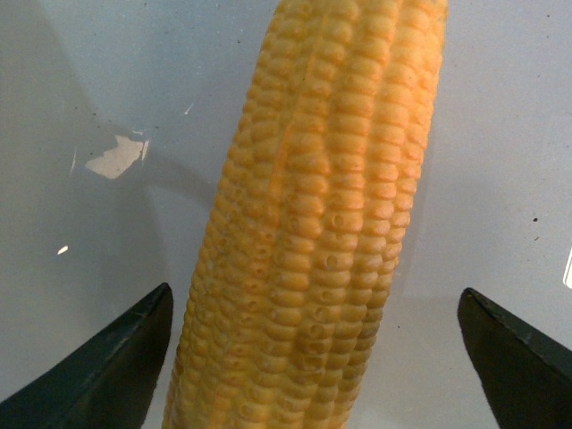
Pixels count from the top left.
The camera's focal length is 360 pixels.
offset from gripper axis to the corn seen at x=298, y=255 - left: 0 inches, up: 1 inch
